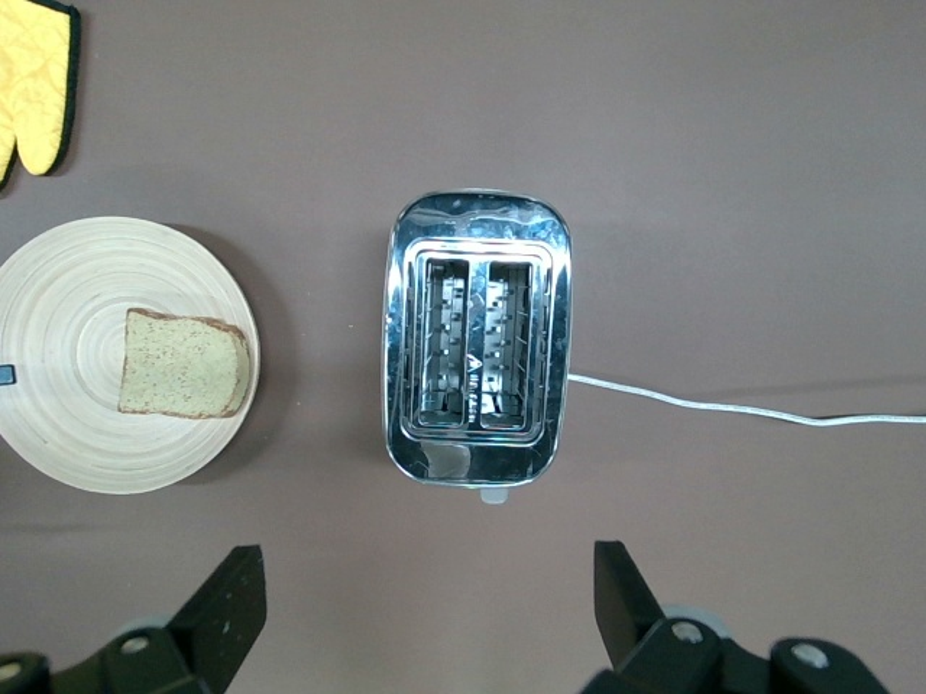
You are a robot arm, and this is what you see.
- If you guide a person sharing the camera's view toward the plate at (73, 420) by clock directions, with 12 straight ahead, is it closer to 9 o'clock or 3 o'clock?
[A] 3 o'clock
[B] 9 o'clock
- B
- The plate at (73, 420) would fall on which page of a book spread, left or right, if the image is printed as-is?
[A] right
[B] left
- B
